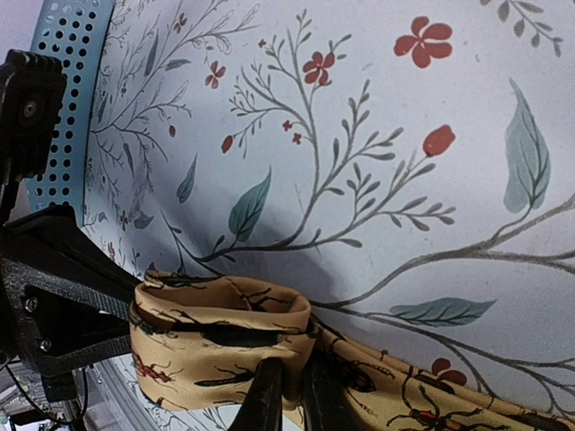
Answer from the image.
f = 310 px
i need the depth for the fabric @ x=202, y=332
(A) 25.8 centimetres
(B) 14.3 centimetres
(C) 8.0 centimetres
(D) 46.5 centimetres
(C)

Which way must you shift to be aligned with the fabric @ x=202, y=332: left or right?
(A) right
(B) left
(B)

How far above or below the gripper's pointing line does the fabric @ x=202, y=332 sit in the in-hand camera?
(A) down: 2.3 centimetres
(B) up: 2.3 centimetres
(B)

